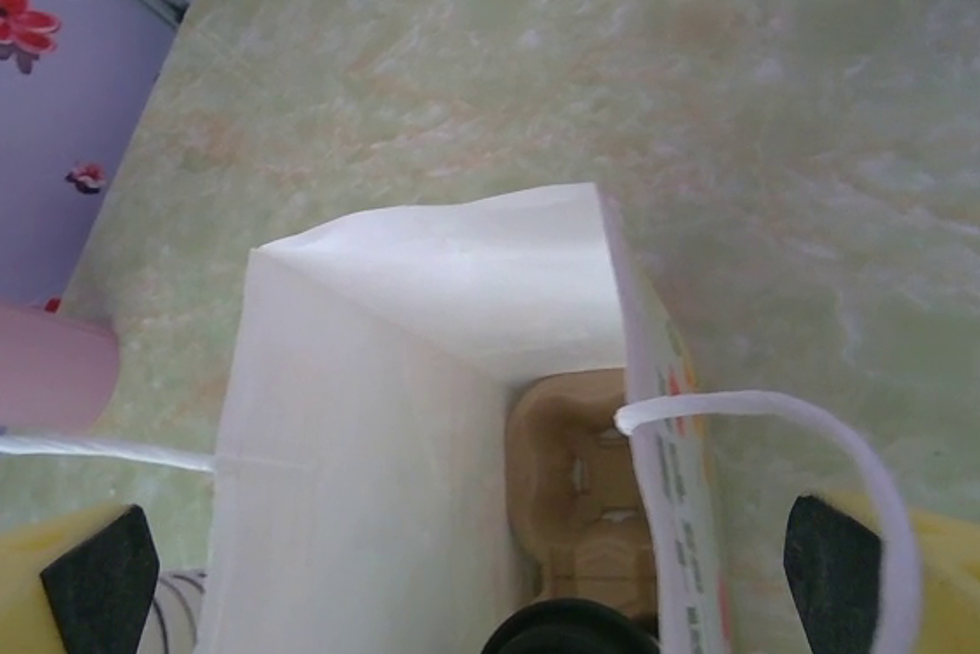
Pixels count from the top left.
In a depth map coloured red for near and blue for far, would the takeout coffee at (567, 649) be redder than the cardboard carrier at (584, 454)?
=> yes
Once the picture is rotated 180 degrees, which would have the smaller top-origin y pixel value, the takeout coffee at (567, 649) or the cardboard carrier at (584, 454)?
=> the takeout coffee
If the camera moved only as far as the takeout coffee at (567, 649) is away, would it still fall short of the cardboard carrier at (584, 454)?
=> yes
